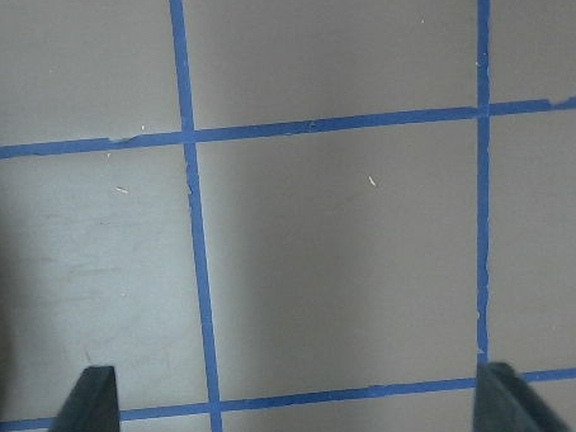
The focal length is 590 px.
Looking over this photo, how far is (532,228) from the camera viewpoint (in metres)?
0.507

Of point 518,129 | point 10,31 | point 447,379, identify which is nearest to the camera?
point 10,31

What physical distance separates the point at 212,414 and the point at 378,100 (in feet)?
0.988

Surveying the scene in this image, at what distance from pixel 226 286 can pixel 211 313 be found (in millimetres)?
27

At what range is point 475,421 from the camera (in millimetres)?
147

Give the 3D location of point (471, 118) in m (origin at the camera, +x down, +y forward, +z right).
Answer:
(-0.078, 0.485, 0.146)

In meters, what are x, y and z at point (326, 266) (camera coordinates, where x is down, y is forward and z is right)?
(0.042, 0.497, 0.032)

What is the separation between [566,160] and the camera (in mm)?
498

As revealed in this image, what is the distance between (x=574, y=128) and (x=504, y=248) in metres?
0.111

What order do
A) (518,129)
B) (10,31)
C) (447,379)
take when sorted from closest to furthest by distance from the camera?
(10,31) → (518,129) → (447,379)

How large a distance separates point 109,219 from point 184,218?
0.199 ft

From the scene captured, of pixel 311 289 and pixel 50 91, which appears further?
pixel 311 289

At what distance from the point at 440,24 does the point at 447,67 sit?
33 mm

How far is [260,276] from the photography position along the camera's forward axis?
0.494m

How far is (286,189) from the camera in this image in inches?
19.00

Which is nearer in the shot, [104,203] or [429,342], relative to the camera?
[104,203]

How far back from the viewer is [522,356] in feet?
1.730

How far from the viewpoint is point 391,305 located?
50.9 centimetres

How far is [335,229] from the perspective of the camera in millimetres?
492

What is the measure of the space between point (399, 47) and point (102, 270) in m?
0.297

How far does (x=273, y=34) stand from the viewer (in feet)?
1.509

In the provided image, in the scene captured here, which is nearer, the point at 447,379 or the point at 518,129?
the point at 518,129

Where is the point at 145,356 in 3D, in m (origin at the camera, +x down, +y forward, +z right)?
(0.120, 0.497, -0.122)
